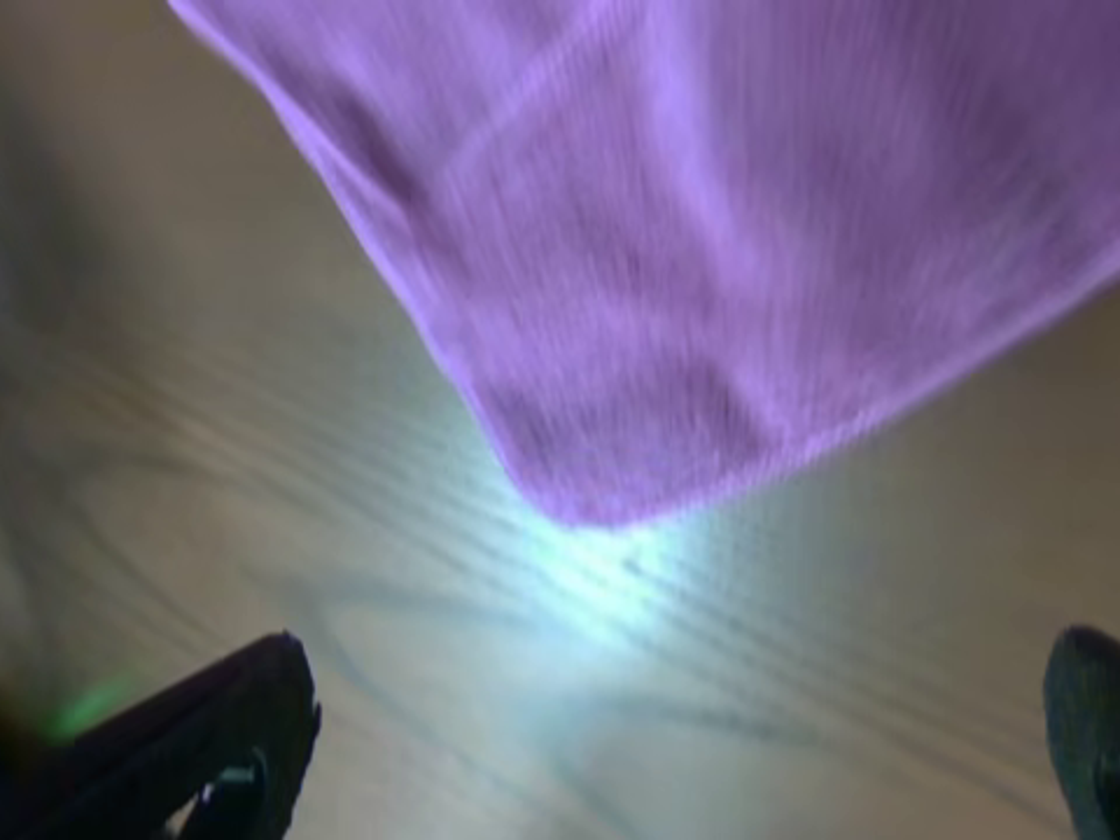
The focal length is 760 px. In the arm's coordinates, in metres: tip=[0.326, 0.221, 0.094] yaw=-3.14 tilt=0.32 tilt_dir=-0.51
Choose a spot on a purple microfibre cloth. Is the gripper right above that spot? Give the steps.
Purple microfibre cloth: pixel (722, 211)
Going straight down, the gripper lands at: (780, 448)
Offset right in the picture ≈ -0.015 m
Offset up in the picture ≈ 0.058 m
Picture right, in the arm's axes = (cos(yaw), sin(yaw)) = (cos(-3.14), sin(-3.14)) = (-1.000, -0.002)
Picture up, in the arm's axes = (-sin(yaw), cos(yaw)) = (0.002, -1.000)
Move = offset right · picture right + offset up · picture up = -0.015 · (-1.000, -0.002) + 0.058 · (0.002, -1.000) = (0.015, -0.058) m
Goal = tip + move = (0.326, 0.221) + (0.015, -0.058) = (0.341, 0.163) m
Distance to move = √(0.015² + (-0.058)²) = 0.060 m
Lined up (within 0.02 m)? 0.060 ≥ 0.02, so no
